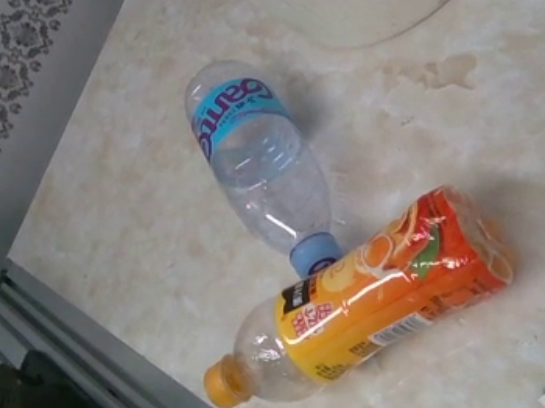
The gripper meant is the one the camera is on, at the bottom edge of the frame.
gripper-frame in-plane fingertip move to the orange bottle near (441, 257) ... 2 inches to the right and 4 inches down
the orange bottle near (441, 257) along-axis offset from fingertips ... 7 inches
